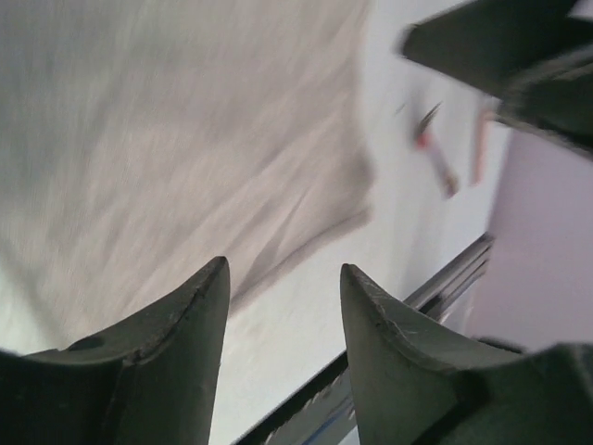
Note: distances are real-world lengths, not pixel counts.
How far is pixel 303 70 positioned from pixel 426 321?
0.666 ft

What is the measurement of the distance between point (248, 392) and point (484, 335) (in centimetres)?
67.0

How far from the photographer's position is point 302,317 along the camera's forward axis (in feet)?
1.150

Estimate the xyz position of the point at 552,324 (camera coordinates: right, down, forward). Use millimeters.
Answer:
(466, 185, 731)

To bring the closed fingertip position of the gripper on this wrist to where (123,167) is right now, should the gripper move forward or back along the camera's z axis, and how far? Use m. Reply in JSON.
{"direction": "forward", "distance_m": 0.037}

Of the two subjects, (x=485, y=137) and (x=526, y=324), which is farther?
(x=526, y=324)

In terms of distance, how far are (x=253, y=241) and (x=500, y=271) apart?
660mm

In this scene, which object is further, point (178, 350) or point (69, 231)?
point (69, 231)

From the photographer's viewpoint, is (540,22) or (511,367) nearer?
(511,367)

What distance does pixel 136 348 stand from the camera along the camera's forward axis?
7.0 centimetres

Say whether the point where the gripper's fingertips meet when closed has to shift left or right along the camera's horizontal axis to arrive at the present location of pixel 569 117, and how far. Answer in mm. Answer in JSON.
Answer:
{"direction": "right", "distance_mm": 94}

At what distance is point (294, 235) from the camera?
0.299 metres

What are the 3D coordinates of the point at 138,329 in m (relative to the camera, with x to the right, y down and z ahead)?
(-0.033, 0.023, 0.083)

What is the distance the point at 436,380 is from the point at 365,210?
0.323 m

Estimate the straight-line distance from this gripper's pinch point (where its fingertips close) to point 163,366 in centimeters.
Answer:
7.9

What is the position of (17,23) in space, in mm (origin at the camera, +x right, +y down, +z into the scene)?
(-101, -72, 140)

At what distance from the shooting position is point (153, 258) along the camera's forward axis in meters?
0.215

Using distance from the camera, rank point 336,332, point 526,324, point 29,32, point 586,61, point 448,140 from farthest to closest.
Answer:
point 526,324, point 448,140, point 336,332, point 29,32, point 586,61

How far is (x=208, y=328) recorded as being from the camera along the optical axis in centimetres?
11.1

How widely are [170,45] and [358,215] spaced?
227mm

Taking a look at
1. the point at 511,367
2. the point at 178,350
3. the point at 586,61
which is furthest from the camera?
the point at 586,61

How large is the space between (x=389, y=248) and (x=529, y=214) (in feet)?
1.330

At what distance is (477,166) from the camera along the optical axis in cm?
55.8

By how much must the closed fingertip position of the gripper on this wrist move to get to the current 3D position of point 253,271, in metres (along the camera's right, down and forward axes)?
(-0.025, 0.016, 0.128)

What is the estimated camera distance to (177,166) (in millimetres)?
208

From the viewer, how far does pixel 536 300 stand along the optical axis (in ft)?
2.426

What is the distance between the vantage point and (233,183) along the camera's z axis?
24.0 cm
